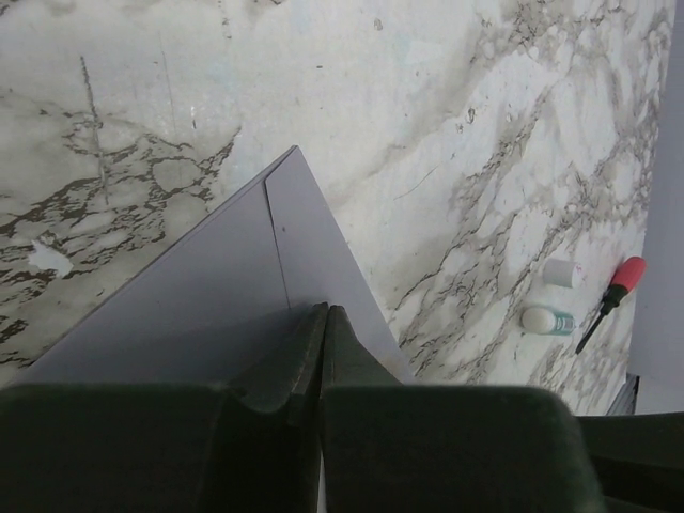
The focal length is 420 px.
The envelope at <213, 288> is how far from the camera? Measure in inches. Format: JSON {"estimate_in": 4.8}
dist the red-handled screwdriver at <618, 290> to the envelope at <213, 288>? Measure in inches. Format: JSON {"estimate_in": 18.7}
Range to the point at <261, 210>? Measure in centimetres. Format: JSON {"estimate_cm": 12.9}
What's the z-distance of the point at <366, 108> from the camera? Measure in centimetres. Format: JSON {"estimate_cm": 15.5}
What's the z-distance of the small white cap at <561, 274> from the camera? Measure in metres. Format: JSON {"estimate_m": 0.305}
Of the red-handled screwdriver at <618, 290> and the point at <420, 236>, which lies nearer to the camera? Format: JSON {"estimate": "point at <420, 236>"}
